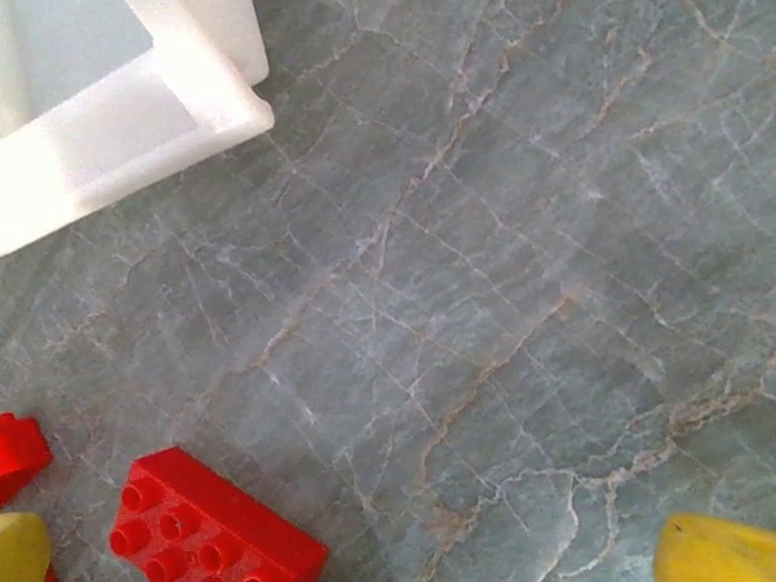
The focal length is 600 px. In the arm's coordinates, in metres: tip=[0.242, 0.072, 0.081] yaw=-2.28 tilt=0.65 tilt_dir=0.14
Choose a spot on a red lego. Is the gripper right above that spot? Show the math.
Red lego: at (240, 568)
Going straight down, the gripper lands at: (484, 446)
Error right in the image ~ -0.062 m
Error up in the image ~ -0.038 m
Image right, in the arm's axes = (cos(yaw), sin(yaw)) = (cos(-2.28), sin(-2.28)) = (-0.651, -0.759)
Image up, in the arm's axes = (-sin(yaw), cos(yaw)) = (0.759, -0.651)
Move = error right * image right + error up * image up = -0.062 * (-0.651, -0.759) + (-0.038) * (0.759, -0.651) = (0.012, 0.072) m
Goal = tip + move = (0.242, 0.072) + (0.012, 0.072) = (0.254, 0.144) m
Length of the move = sqrt(0.012**2 + 0.072**2) = 0.073 m
Lined up (within 0.02 m)? 0.073 >= 0.02, so no
